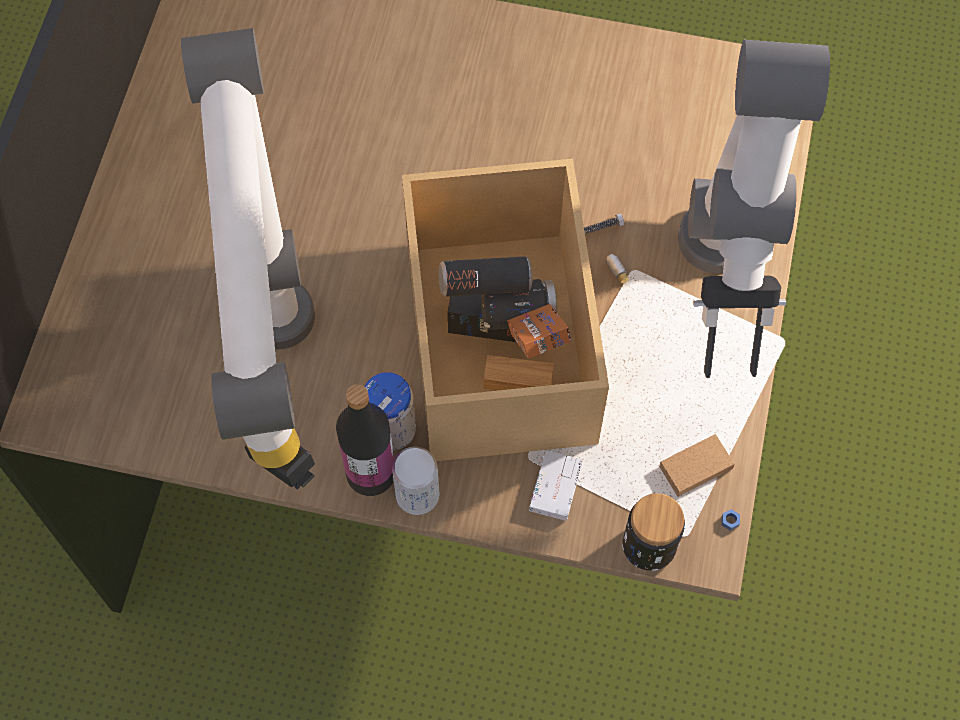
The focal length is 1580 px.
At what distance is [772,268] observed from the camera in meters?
2.562

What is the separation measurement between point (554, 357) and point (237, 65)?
73.5 centimetres

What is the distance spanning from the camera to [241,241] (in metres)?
2.016

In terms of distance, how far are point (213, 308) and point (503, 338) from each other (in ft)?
1.537

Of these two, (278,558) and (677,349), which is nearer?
(677,349)

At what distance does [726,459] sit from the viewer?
2.398m

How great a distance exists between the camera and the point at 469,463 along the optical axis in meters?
2.420

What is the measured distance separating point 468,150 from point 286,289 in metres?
0.453

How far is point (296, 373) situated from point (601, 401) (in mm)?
509

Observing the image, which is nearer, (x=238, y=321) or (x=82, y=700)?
(x=238, y=321)

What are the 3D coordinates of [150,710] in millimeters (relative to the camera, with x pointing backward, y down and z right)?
(-3206, 712, -669)

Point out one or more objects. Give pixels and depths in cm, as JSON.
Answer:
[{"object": "can", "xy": [416, 480], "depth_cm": 227.9}, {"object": "block", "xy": [516, 373], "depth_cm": 243.9}]

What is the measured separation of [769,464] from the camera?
3.430 m

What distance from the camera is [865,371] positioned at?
138.68 inches

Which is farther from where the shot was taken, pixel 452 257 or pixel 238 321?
pixel 452 257

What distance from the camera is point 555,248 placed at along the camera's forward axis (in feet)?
8.438

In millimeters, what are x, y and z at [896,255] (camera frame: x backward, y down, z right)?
(-3645, -241, 962)

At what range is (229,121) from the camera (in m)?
2.027
